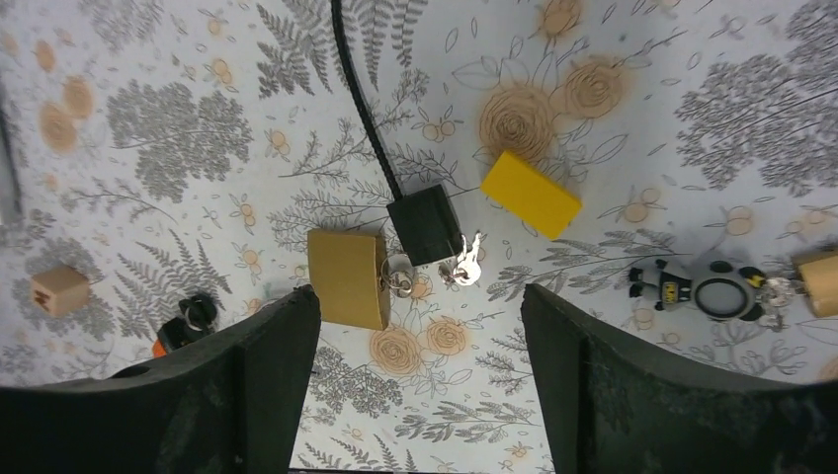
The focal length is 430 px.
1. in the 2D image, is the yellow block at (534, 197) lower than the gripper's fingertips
no
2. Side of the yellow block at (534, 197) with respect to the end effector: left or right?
right
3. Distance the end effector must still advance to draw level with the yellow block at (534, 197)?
0.081 m
